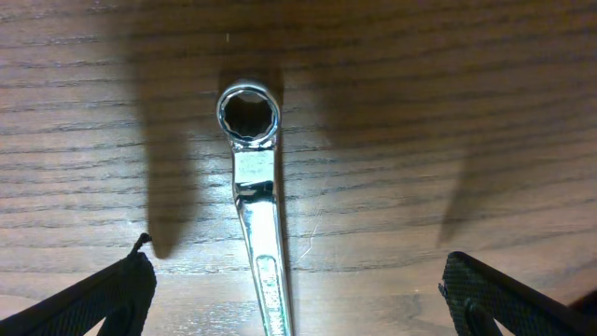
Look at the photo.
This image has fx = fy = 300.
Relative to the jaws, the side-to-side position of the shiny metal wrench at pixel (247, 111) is 12 mm to the left.
